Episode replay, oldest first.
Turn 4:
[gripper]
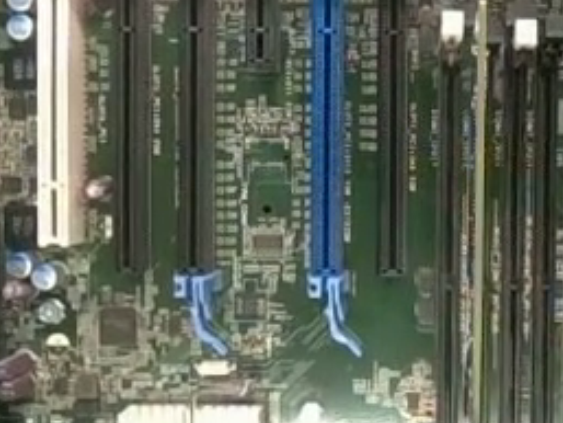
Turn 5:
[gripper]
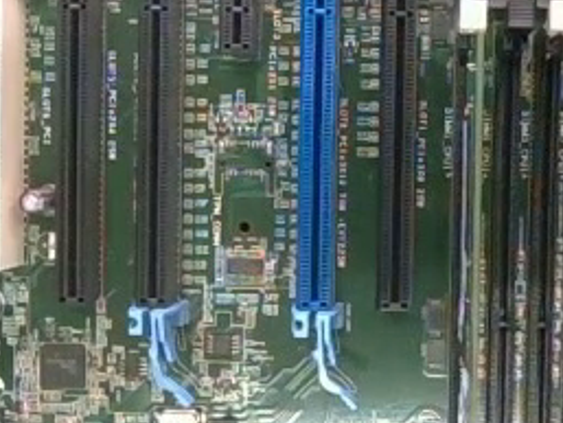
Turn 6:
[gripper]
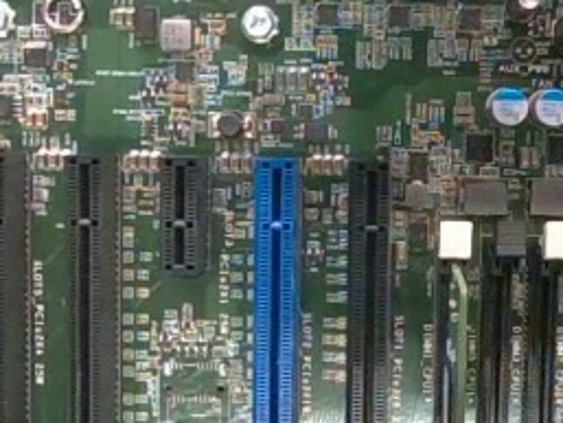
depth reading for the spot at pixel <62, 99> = 20.3 centimeters
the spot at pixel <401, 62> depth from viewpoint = 19.1 centimeters
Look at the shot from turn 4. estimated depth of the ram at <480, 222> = 26.4 centimeters
